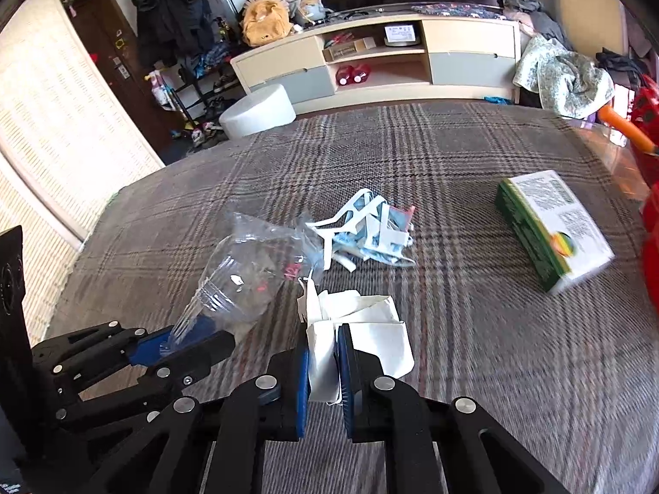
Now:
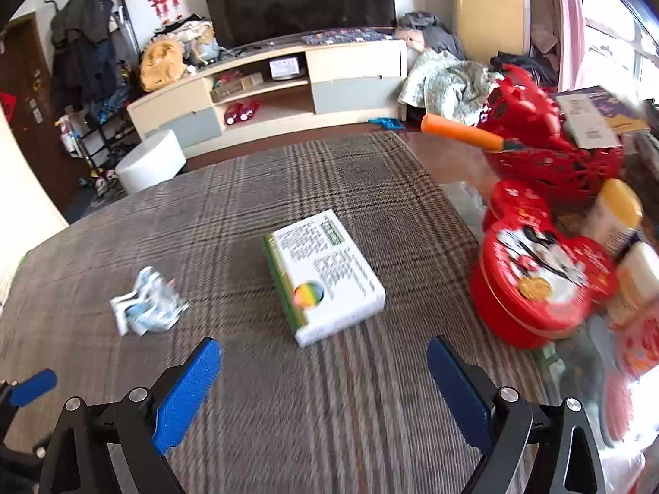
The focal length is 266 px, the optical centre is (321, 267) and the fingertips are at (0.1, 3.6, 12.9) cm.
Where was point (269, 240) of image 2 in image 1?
[509, 185]
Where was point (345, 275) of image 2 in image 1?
[586, 233]
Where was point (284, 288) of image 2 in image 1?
[542, 234]
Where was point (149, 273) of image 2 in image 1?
[369, 197]
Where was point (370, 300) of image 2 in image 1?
[605, 260]
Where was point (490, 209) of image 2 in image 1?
[652, 205]
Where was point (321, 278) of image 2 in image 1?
[569, 231]
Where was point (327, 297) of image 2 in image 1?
[578, 249]
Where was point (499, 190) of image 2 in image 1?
[657, 189]
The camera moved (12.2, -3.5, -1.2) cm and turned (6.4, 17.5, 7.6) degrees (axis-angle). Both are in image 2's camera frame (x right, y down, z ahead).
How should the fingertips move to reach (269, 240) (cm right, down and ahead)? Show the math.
Match in image 1: (509, 185)
Lens distortion: too large to triangulate
Depth by eye ~ 21.2 cm
Right of the camera = (x - centre x) * depth / focal length = (269 - 321) * 21.2 / 266 = -4.1 cm
Down from the camera = (y - centre y) * depth / focal length = (240 - 267) * 21.2 / 266 = -2.2 cm
From the fingertips = (right, down, depth) - fingertips = (-4.1, -2.2, 21.2) - (0.1, 3.6, 12.9) = (-4.2, -5.8, 8.3) cm
Would the fingertips close on that exact spot? no
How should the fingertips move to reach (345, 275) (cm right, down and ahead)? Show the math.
Match in image 1: (586, 233)
Lens distortion: too large to triangulate
Depth by eye ~ 17.9 cm
Right of the camera = (x - centre x) * depth / focal length = (345 - 321) * 17.9 / 266 = 1.6 cm
Down from the camera = (y - centre y) * depth / focal length = (275 - 267) * 17.9 / 266 = 0.5 cm
From the fingertips = (right, down, depth) - fingertips = (1.6, 0.5, 17.9) - (0.1, 3.6, 12.9) = (1.5, -3.1, 5.0) cm
Would the fingertips close on that exact spot? no
